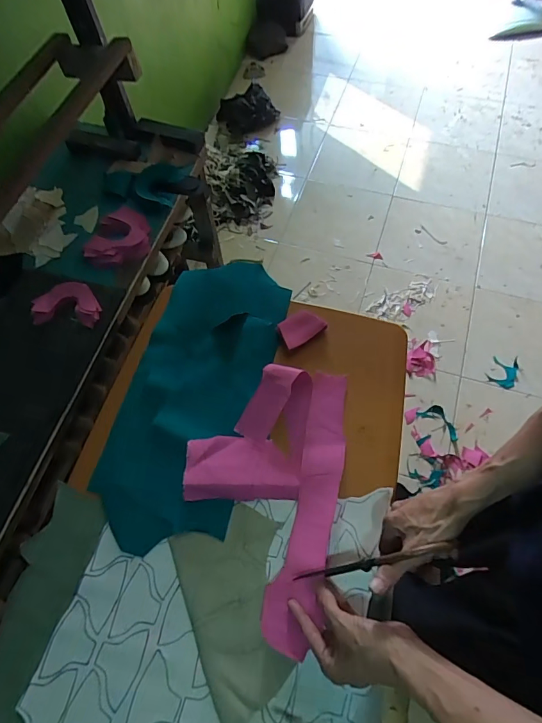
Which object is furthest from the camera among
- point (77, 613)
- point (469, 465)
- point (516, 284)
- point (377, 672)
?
point (516, 284)

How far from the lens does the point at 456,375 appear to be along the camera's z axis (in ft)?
4.742

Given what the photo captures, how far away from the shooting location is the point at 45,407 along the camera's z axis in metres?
0.813

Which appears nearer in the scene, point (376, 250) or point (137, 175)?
point (137, 175)

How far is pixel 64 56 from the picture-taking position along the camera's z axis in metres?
1.015

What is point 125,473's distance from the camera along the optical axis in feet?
2.121

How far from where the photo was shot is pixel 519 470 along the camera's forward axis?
421mm

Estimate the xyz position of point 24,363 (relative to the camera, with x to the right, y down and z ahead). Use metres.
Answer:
(-0.493, 0.003, 0.830)

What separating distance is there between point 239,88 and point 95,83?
1.548 meters

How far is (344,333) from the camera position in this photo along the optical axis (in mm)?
718

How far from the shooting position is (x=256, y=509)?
60.0 centimetres

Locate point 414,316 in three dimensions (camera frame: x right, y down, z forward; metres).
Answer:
(0.536, -0.169, 1.557)

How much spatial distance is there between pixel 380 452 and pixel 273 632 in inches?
11.11

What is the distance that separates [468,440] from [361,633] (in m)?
1.062

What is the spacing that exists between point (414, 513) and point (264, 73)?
265.4cm

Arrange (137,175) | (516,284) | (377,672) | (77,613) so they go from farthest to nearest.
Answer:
1. (516,284)
2. (137,175)
3. (77,613)
4. (377,672)

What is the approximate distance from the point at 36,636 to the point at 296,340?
559 mm

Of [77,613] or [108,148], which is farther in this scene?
[108,148]

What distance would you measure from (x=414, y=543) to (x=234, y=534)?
0.254 metres

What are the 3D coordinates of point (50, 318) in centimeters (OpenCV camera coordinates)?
(-45.6, -8.9, 85.9)

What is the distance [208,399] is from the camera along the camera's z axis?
2.200 ft

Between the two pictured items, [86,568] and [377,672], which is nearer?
[377,672]

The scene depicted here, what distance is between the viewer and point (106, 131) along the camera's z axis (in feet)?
3.853
